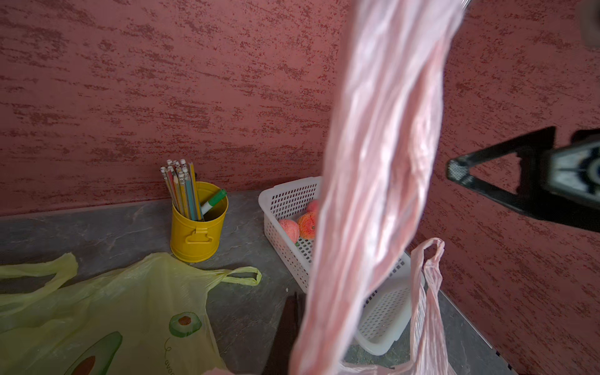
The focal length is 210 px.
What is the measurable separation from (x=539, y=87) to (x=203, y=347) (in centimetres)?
85.8

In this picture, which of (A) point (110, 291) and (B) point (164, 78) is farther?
(B) point (164, 78)

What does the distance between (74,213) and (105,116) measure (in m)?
0.19

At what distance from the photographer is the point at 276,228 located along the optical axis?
414 millimetres

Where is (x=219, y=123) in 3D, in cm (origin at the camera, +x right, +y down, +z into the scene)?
(-16.7, -12.6, 45.1)

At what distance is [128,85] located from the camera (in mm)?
331

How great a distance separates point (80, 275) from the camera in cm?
32.7

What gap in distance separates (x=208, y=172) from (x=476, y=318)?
0.86 metres

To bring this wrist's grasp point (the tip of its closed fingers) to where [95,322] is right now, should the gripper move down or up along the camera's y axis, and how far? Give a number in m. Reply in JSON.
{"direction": "down", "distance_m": 0.112}

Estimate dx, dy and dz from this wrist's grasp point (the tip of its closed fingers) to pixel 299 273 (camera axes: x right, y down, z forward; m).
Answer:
(0.004, 0.116, 0.332)

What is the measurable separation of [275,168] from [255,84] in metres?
0.25

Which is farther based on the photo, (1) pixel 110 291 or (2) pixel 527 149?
(1) pixel 110 291

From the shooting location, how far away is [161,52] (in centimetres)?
32.4

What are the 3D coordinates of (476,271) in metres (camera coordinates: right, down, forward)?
(0.528, 0.236, 0.621)

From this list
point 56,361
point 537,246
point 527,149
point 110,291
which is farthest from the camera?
point 537,246

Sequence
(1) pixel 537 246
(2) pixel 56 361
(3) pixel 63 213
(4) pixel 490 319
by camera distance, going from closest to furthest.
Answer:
(2) pixel 56 361, (3) pixel 63 213, (1) pixel 537 246, (4) pixel 490 319

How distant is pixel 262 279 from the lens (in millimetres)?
438

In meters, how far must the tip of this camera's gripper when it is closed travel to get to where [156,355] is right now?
0.29

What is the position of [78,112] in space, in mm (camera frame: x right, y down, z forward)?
(-336, -106, 322)

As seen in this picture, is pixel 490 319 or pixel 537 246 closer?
pixel 537 246

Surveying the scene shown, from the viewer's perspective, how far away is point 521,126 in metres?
0.53

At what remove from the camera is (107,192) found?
42.5cm

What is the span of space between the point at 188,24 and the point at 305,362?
414mm

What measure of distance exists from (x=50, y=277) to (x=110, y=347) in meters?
0.12

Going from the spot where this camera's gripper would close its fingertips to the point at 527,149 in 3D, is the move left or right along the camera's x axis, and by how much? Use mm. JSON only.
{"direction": "right", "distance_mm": 180}

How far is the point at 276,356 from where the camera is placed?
6.3 centimetres

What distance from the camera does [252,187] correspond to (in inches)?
25.23
